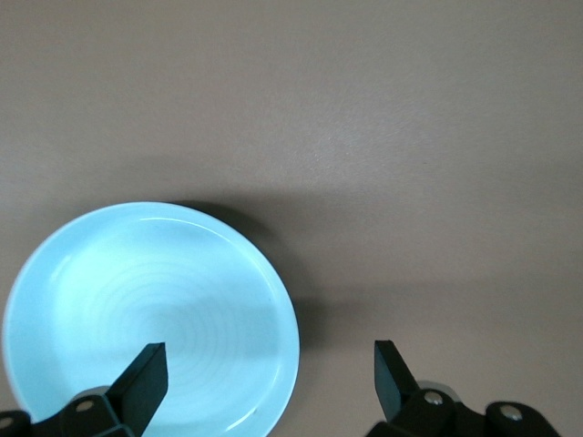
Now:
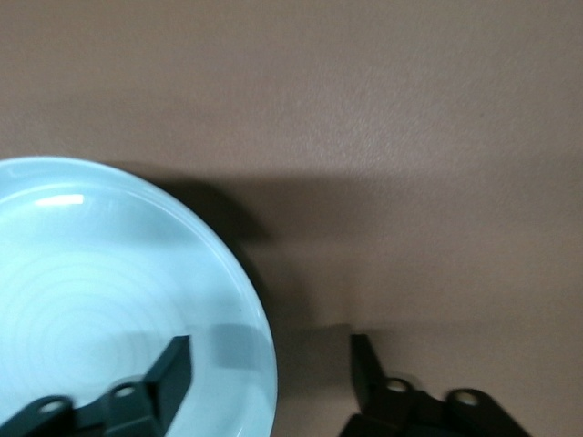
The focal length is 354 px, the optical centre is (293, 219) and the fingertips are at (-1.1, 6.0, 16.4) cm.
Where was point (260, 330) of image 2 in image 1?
[284, 307]
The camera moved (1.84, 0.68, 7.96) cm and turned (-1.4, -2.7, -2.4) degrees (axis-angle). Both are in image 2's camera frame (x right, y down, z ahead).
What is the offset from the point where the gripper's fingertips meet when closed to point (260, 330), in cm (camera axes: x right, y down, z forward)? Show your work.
Match in image 1: (284, 307)
Lens distortion: small
With the camera's turn undone = (284, 307) rotated by (1.4, 2.7, 2.4) degrees = (297, 298)
Shift in x = 297 − 260 = 37 px
Pixels from centre = 297 − 293 = 4 px
Depth = (focal length × move right − pixels from centre × move ahead) / shift = (354 × 1.84 − 4 × 7.96) / 37 = (651.36 − 31.84) / 37 = 619.52 / 37 = 16.7 cm
Right of the camera = (x − centre x) × depth / focal length = (260 − 293) × 16.7 / 354 = -1.6 cm
Down from the camera = (y − centre y) × depth / focal length = (330 − 219) × 16.7 / 354 = 5.2 cm
From the fingertips = (right, down, depth) − fingertips = (-1.6, 5.2, 16.7) − (-1.1, 6.0, 16.4) = (-0.5, -0.8, 0.3) cm
Between the fingers? yes
